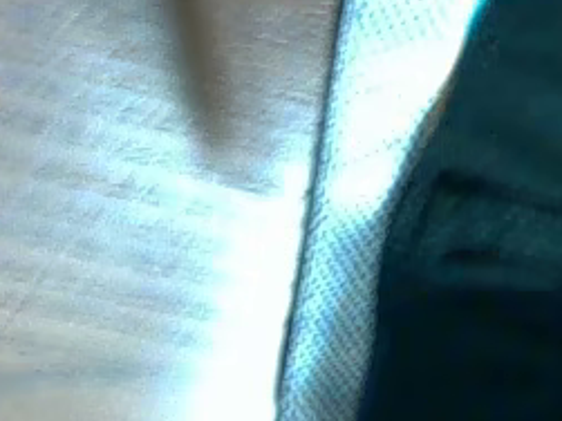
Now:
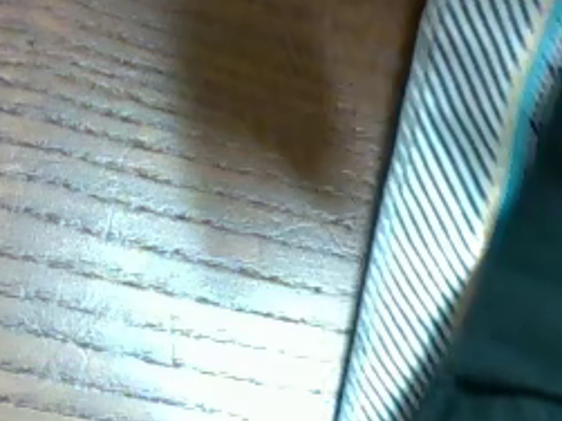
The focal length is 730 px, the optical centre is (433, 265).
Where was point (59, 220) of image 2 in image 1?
[42, 128]
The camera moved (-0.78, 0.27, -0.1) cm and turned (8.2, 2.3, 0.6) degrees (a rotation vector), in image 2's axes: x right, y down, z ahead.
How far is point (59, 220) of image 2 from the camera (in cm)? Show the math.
In image 1: (42, 128)
Lens distortion: small
With the camera's turn undone = (42, 128) rotated by (-8.2, -2.3, -0.6) degrees = (9, 236)
Shift in x = 9 - 59 = -50 px
Pixels from centre = 9 - 433 = -424 px
Depth = (focal length · move right - pixels from centre · move ahead) / shift = (730 · (-0.78) - (-424) · (-0.1)) / (-50) = (-569.4 - 42.4) / (-50) = -611.8 / (-50) = 12.2 cm
